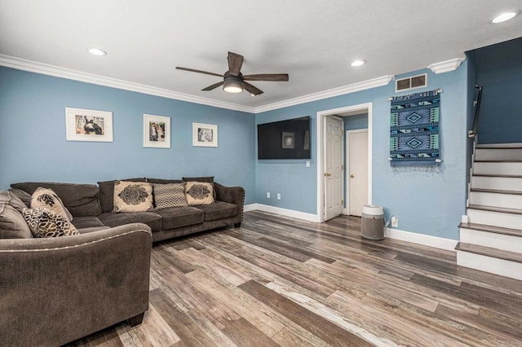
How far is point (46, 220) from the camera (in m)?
1.66
